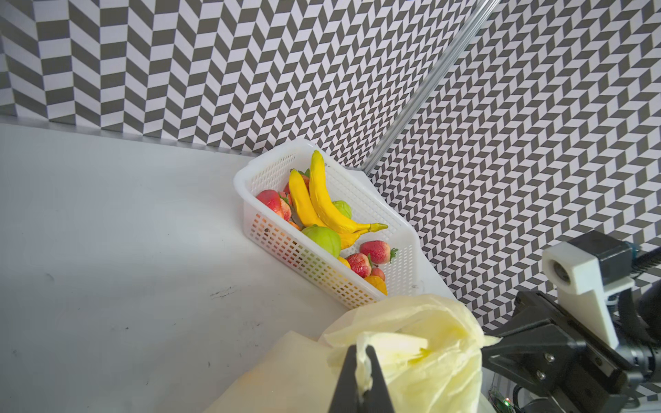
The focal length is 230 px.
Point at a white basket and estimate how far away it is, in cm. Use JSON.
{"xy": [265, 174], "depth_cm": 38.9}
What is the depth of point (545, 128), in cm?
59.2
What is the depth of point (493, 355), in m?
0.214
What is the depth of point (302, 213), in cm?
44.2
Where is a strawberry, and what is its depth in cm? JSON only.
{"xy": [375, 248], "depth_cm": 52.4}
